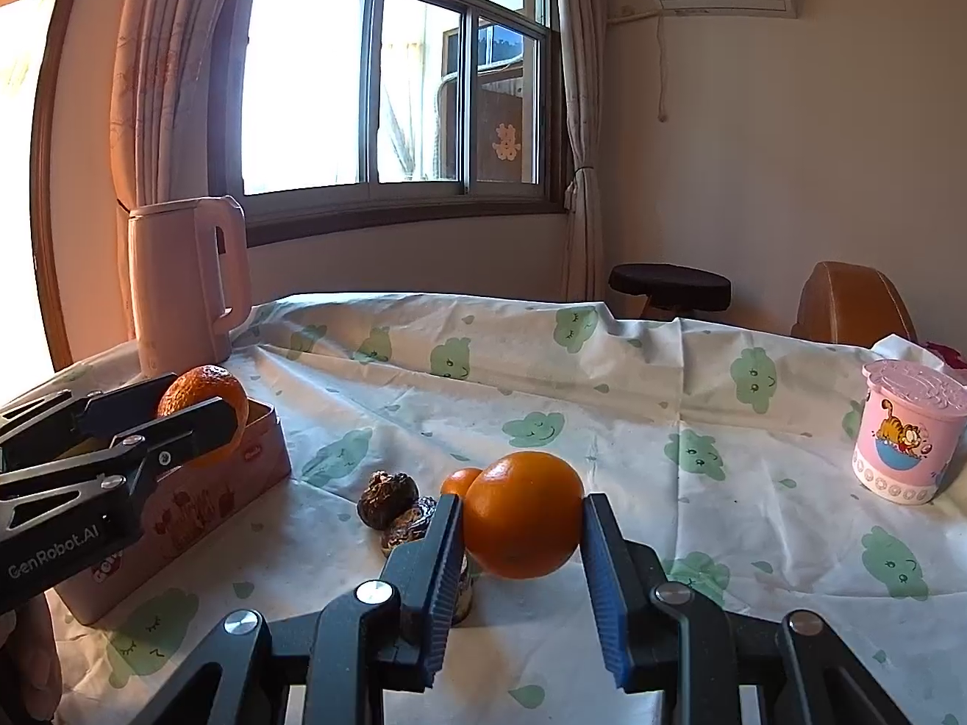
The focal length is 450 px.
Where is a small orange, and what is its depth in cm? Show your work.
Pixel: (523, 507)
Edge pixels: (523, 451), (523, 578)
Apparent size = 578 - 451 = 127 px
Real size ~ 3.4 cm
Distance = focal length * real size / apparent size = 450 * 3.4 / 127 = 12.0 cm
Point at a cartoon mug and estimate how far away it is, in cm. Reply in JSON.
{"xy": [890, 441], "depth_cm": 23.7}
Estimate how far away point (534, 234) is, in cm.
214.4
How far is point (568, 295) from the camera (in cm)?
240.3
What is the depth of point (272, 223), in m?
1.139
